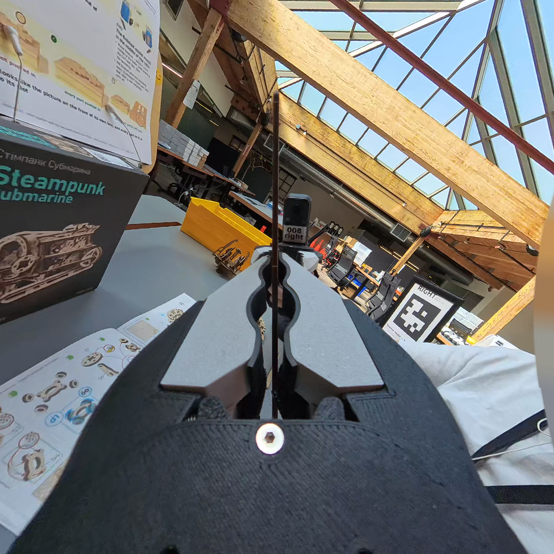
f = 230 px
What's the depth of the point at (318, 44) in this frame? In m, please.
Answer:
approximately 3.635 meters
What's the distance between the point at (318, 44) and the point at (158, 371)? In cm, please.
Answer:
approximately 515.7 centimeters
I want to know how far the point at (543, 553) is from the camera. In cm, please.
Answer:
approximately 21.3 centimeters
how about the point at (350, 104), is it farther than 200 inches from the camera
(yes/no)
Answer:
no
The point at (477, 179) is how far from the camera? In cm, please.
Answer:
approximately 393.5 centimeters
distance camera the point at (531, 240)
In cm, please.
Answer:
approximately 399.7 centimeters
